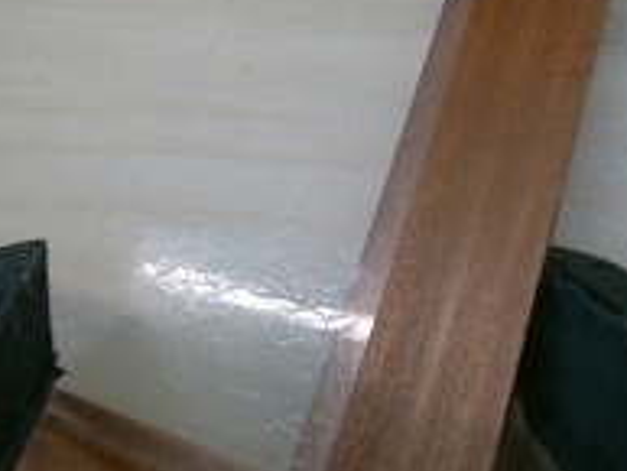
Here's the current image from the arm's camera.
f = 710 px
Pixel x=238, y=40 or pixel x=592, y=209, farther from camera? Answer: pixel x=238, y=40
Camera-to-pixel x=190, y=229 range? (in cm) No need to be exact. Answer: 15
what's the gap in depth from pixel x=498, y=203 to pixel x=180, y=397
(in cm) No need to be exact. Answer: 5
What's the camera depth reading for pixel x=319, y=21? (in cm) No need to be exact. Answer: 15
Is the separation between pixel x=384, y=193 and the camera under 34 cm? Answer yes or no. Answer: yes
